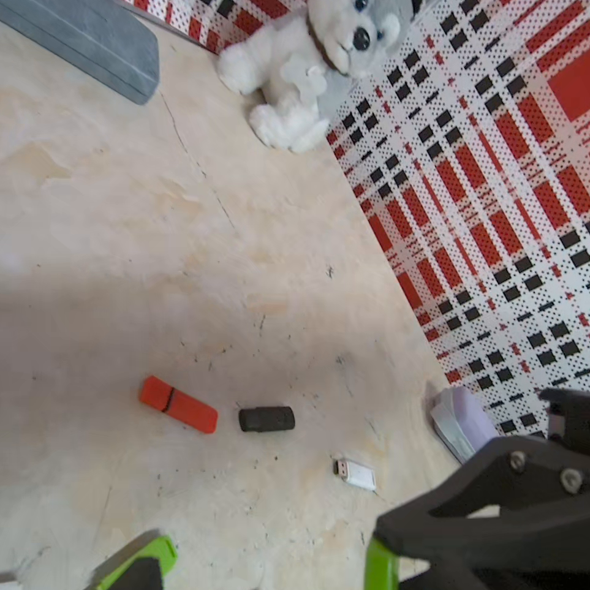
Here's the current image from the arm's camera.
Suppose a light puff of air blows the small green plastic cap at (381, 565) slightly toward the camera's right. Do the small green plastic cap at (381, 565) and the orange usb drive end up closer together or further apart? Further apart.
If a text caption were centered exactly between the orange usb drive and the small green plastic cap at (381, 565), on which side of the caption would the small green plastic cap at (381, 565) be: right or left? Right.
